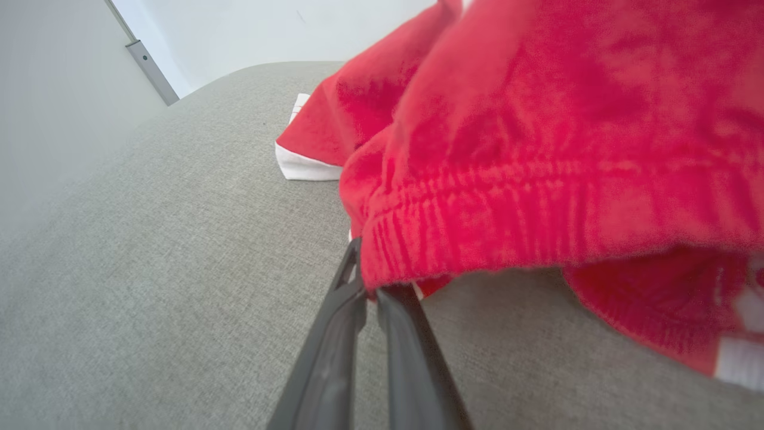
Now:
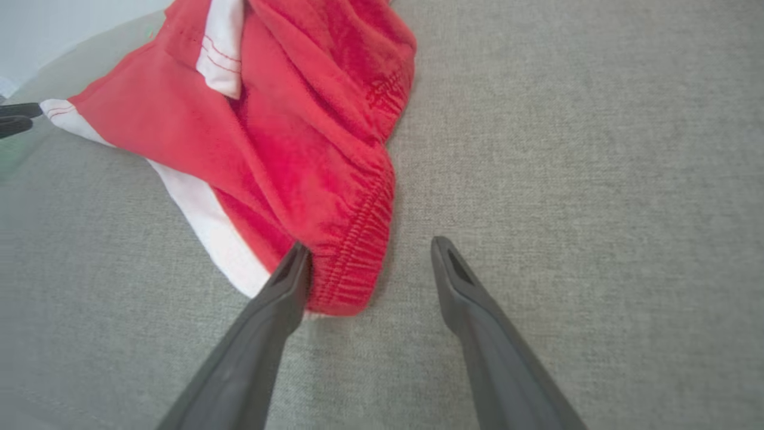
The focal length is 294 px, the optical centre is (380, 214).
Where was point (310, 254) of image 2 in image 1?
moved
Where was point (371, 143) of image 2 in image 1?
moved
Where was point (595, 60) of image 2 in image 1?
out of view
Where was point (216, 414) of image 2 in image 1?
on the gripper
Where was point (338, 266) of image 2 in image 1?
moved
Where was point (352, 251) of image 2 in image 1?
moved
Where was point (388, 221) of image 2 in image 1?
moved
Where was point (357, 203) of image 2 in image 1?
moved
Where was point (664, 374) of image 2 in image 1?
out of view
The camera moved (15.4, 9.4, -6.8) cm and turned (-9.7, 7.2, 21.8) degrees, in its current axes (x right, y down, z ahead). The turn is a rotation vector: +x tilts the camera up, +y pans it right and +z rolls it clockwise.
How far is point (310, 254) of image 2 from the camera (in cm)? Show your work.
Same point in image 1: it moved, so can't triangulate
Depth by eye ~ 9.7 cm
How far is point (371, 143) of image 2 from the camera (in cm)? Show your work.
Same point in image 1: it moved, so can't triangulate
Depth by eye ~ 10.8 cm
